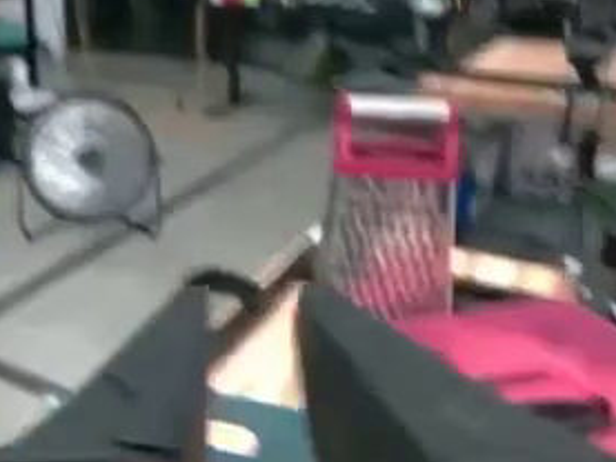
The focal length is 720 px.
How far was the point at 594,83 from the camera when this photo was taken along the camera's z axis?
203.8 cm

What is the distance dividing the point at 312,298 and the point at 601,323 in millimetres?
689

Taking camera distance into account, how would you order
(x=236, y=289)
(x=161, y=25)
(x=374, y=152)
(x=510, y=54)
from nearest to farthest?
(x=374, y=152), (x=236, y=289), (x=510, y=54), (x=161, y=25)

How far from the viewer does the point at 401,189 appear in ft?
2.265

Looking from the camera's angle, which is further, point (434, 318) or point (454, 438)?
point (434, 318)

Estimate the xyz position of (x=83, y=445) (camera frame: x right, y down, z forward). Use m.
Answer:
(-0.019, 0.018, 0.059)

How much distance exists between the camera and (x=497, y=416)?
0.230 ft

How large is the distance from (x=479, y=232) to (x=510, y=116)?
855mm

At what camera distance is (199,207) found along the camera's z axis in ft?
11.529

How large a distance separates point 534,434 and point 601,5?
2.179 meters

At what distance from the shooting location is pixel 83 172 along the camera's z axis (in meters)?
3.047

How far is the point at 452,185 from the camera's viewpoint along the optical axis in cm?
70.2

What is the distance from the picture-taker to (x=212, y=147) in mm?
4469

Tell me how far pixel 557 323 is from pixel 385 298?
0.180 meters

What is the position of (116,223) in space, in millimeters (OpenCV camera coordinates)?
(-895, -36, 3272)

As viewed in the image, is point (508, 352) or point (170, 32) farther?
point (170, 32)

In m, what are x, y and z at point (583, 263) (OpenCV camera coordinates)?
(0.334, 0.038, 0.952)

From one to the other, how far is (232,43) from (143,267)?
8.595 ft

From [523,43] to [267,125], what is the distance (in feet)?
8.254

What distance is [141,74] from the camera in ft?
18.199

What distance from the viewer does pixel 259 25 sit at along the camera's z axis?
4.877 m

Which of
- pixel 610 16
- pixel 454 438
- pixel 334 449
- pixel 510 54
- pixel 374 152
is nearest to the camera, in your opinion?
pixel 454 438

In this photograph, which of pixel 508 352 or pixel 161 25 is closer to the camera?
pixel 508 352
